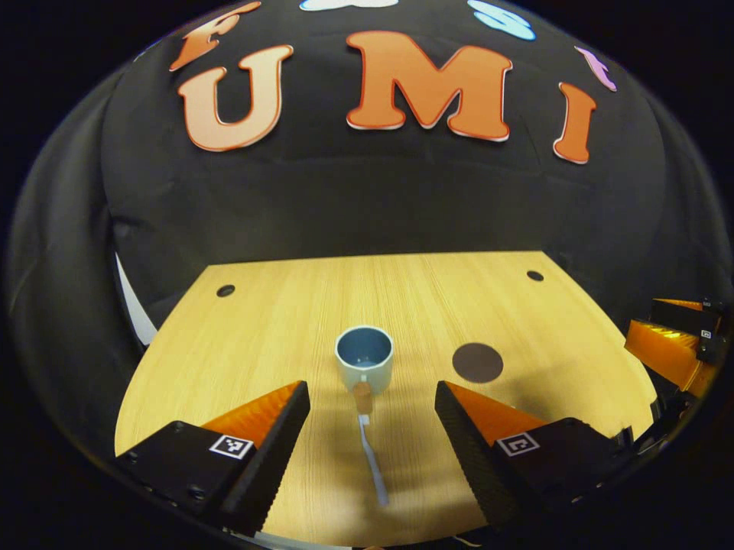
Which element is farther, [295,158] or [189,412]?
[295,158]

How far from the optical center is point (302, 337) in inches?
16.26

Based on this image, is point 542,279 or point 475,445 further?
point 542,279

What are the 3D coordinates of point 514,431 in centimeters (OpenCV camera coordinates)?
(6.3, 7.6, 6.9)

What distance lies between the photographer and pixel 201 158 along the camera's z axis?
17.61 inches

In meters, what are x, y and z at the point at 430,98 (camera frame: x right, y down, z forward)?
(0.136, -0.438, 0.388)

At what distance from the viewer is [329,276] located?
58.1 cm

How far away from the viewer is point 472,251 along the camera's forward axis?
0.65m

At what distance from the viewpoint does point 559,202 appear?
512mm

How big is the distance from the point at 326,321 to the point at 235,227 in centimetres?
38.9

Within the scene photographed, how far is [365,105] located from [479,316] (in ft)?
1.81

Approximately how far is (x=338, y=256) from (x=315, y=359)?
34.9cm

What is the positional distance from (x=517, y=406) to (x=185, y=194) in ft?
2.88

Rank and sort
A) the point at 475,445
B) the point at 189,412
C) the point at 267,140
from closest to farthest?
the point at 475,445 → the point at 189,412 → the point at 267,140

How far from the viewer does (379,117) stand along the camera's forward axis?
41.8 cm

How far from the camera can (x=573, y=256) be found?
58.5 centimetres

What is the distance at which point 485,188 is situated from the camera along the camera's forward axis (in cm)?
52.5

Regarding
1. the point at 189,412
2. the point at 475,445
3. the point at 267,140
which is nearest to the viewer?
the point at 475,445

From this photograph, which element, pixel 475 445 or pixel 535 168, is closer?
pixel 475 445

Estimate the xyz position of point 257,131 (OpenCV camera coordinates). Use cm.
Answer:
(-24.7, -37.0, 42.1)

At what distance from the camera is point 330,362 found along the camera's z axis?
36.5 centimetres

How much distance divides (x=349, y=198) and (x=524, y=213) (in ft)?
1.59

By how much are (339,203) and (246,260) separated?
0.32 meters
